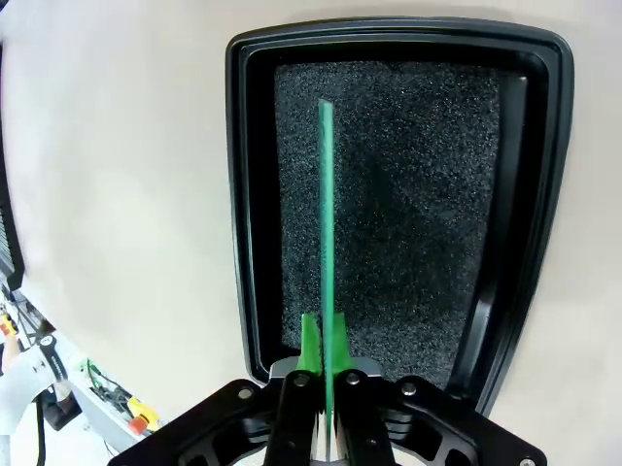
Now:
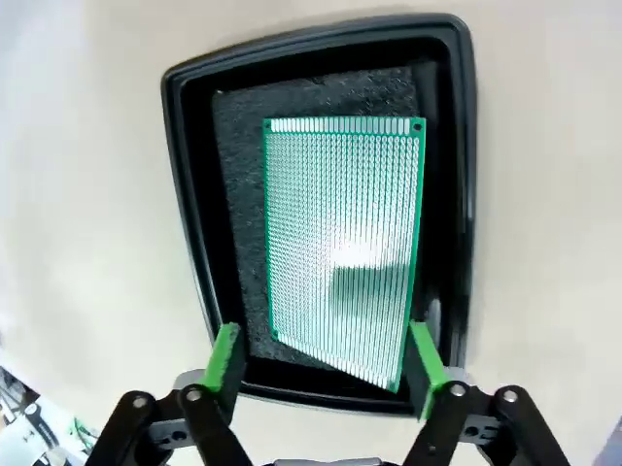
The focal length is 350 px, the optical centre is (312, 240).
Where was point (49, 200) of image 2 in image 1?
[93, 147]
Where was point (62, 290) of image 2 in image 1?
[95, 238]
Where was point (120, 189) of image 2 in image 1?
[168, 149]
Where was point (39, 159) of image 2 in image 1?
[87, 105]
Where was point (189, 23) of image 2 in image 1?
out of view
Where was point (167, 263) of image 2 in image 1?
[207, 231]
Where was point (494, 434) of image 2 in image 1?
on the gripper
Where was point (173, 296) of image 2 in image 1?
[208, 265]
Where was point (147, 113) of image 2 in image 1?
[206, 74]
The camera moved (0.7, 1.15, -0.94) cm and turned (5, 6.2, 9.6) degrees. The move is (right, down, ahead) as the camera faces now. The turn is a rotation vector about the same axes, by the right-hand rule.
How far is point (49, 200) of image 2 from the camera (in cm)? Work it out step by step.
Same point in image 1: (93, 147)
Lens distortion: too large to triangulate
Depth ≈ 25.2 cm
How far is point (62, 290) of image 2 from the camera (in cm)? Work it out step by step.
Same point in image 1: (95, 238)
Lens distortion: too large to triangulate
Depth ≈ 28.7 cm
